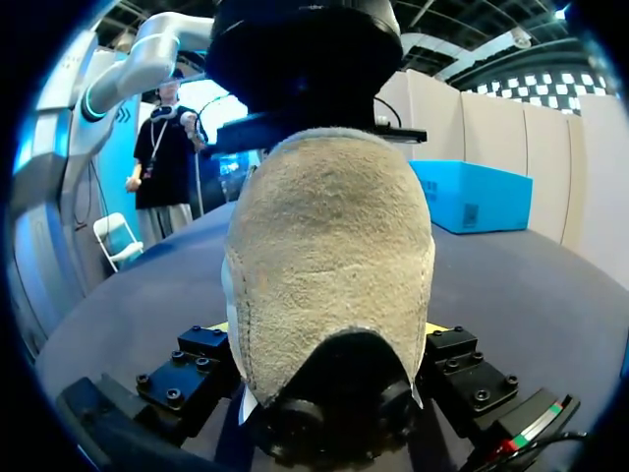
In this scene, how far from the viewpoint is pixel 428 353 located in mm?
73

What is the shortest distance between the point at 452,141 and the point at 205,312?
232.2 centimetres

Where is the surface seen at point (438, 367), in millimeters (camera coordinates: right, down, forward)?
(43, 48, 61)

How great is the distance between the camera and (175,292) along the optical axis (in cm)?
19.5

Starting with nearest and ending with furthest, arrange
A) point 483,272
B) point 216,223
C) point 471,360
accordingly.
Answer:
point 471,360 < point 483,272 < point 216,223

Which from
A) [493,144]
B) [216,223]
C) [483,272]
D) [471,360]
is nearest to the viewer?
[471,360]

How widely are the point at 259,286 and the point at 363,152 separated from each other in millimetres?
54

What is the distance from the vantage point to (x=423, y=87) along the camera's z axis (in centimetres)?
139.3

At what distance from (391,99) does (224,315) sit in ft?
6.586

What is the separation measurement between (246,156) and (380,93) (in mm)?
1504

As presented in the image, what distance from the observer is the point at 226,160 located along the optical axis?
74.72 inches

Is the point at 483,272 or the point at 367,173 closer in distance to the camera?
the point at 367,173

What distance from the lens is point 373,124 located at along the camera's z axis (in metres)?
0.104

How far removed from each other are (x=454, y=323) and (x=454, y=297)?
0.134ft

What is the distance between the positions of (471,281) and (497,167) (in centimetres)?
229.5

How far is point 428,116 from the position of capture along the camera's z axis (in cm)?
150.9

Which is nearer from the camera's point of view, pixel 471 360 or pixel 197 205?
pixel 471 360

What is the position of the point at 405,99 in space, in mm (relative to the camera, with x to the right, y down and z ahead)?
(696, -1289, 1460)

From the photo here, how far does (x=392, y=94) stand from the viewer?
1469 mm

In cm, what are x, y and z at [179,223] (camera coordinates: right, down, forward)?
(-90.6, -11.1, 101.7)

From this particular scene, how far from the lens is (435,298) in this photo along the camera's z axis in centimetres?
18.1

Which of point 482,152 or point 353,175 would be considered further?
point 482,152

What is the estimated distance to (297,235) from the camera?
6.1 cm
